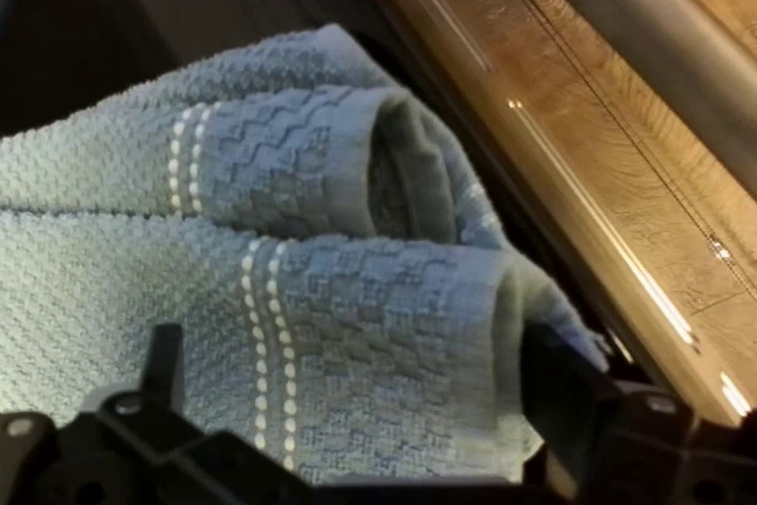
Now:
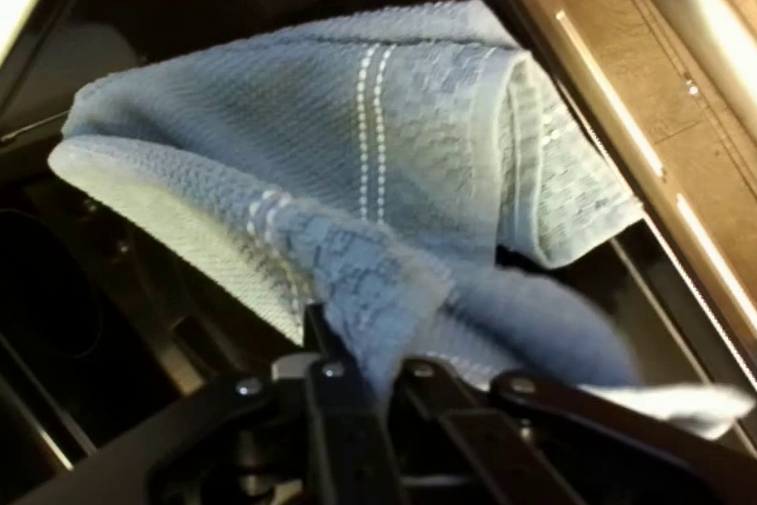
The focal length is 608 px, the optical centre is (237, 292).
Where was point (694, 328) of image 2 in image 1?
out of view
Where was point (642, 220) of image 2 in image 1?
hidden
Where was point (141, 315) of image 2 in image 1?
out of view
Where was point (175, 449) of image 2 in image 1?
on the gripper
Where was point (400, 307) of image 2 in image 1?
moved
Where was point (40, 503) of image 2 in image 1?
on the gripper
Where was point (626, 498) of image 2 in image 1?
on the gripper
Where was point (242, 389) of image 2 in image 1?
on the gripper
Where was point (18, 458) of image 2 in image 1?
out of view
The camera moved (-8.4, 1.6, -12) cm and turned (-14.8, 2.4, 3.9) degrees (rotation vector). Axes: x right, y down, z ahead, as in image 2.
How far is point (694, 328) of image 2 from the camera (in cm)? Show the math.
Match in image 1: out of view, so can't triangulate
Depth by eye ≈ 28.5 cm
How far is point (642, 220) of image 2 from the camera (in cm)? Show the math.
Match in image 1: hidden, so can't triangulate
Depth by eye ≈ 27.5 cm
